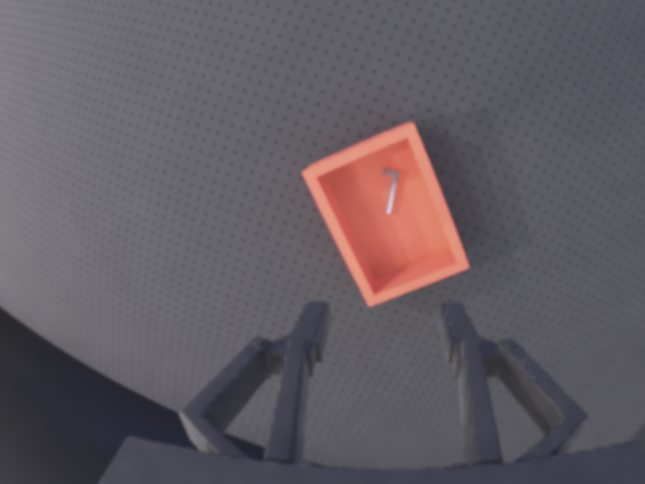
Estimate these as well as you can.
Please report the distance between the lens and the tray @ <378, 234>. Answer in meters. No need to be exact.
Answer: 0.31 meters.
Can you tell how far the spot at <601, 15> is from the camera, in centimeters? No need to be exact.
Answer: 21 centimeters.
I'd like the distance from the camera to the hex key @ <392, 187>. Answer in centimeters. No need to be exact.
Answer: 29 centimeters.
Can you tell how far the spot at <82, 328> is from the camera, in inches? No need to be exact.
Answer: 16 inches.
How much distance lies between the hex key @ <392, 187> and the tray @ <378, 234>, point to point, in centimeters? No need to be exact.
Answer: 4 centimeters.
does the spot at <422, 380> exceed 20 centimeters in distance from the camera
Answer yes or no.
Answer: Yes.
